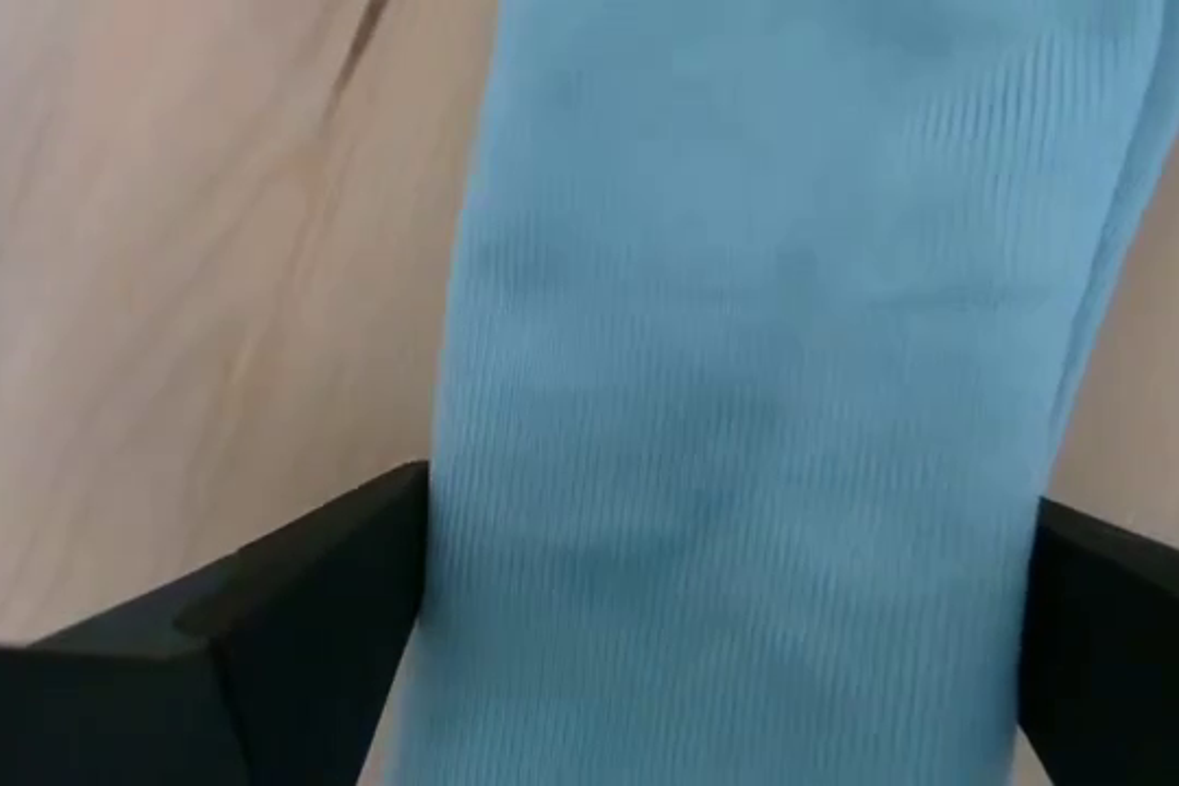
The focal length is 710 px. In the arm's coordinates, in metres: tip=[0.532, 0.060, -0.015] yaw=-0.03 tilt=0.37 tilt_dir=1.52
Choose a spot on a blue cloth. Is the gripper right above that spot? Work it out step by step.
Blue cloth: at (778, 394)
Spot straight below the gripper: (674, 515)
Error right in the image ≈ 0.012 m
Error up in the image ≈ 0.018 m
Image right, in the arm's axes = (cos(yaw), sin(yaw)) = (cos(-0.03), sin(-0.03)) = (1.000, -0.030)
Image up, in the arm's axes = (-sin(yaw), cos(yaw)) = (0.030, 1.000)
Move = error right × image right + error up × image up = 0.012 × (1.000, -0.030) + 0.018 × (0.030, 1.000) = (0.013, 0.018) m
Target = tip + move = (0.532, 0.060) + (0.013, 0.018) = (0.545, 0.078) m
Length of the move = √(0.013² + 0.018²) = 0.022 m
Lined up (within 0.02 m)? 0.022 ≥ 0.02, so no
